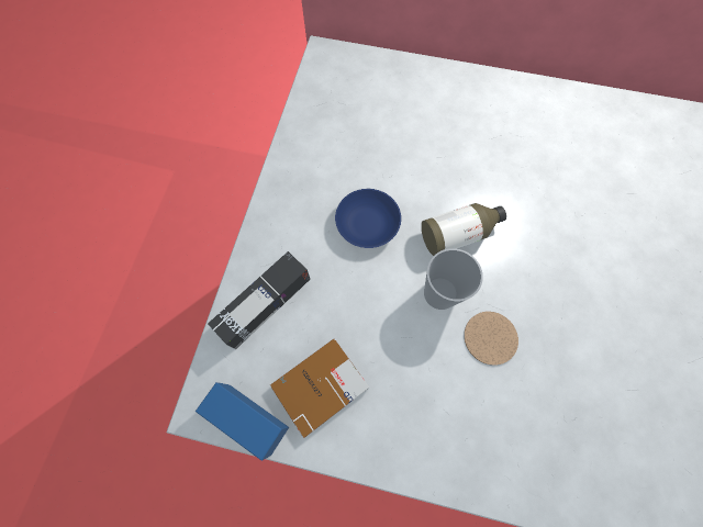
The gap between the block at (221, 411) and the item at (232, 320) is 59 mm.
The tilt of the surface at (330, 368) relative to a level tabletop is 0°.
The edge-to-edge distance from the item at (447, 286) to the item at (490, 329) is 37 mm.
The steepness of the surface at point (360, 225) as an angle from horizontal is 0°.
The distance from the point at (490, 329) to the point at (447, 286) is 106 mm.
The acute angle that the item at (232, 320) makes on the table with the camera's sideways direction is 45°.
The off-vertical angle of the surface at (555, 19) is 0°.
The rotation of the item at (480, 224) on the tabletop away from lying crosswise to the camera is 20°.
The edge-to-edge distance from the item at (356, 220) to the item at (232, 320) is 93 mm.
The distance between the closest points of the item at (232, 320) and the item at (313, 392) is 90 mm.
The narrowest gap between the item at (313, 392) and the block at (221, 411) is 12 mm.
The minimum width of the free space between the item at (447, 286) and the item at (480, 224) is 28 mm.
